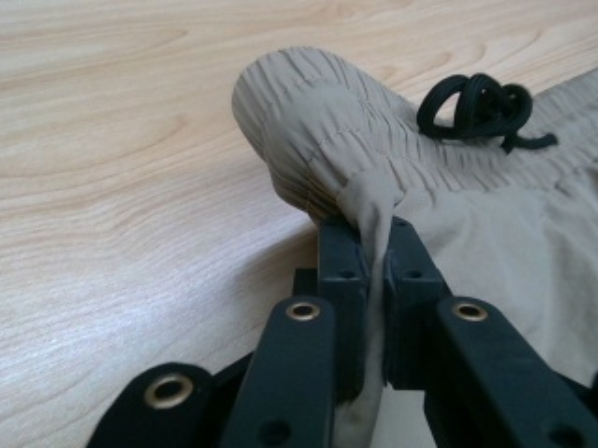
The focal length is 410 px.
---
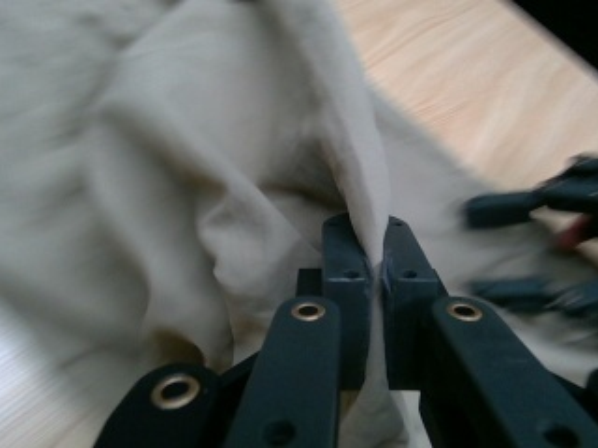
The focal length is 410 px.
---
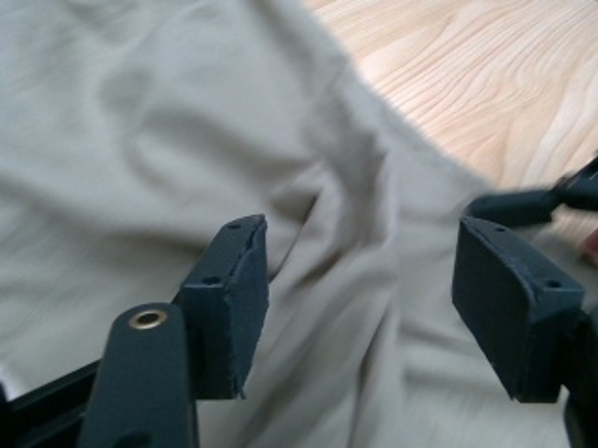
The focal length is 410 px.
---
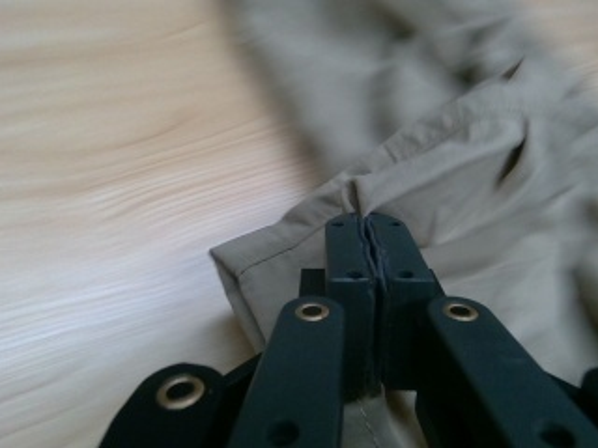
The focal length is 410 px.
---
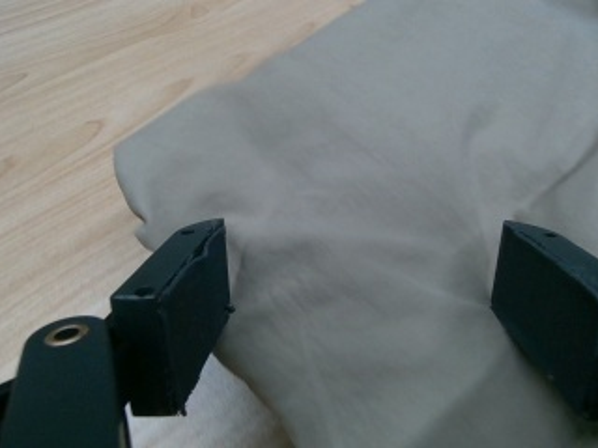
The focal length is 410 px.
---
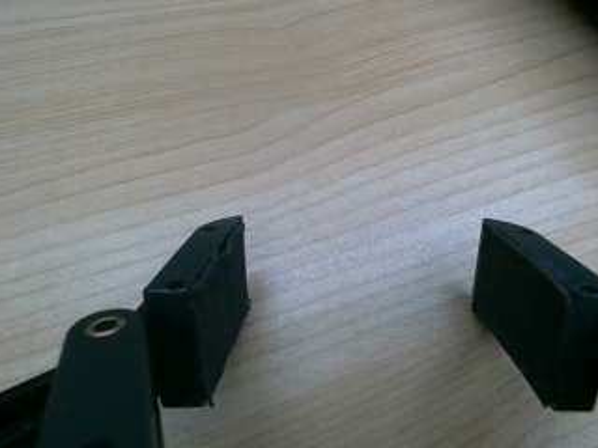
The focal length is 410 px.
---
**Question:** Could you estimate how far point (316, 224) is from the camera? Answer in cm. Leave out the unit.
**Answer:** 12

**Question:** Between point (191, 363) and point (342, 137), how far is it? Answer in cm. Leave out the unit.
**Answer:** 9

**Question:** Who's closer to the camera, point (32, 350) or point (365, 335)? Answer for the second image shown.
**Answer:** point (365, 335)

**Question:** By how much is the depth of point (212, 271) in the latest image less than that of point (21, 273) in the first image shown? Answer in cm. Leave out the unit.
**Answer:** 8

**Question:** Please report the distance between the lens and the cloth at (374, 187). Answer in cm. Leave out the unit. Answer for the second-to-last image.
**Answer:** 17

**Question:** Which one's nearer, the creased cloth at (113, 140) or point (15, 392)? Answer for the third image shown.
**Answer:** point (15, 392)

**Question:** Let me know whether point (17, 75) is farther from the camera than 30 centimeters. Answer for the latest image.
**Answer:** No.

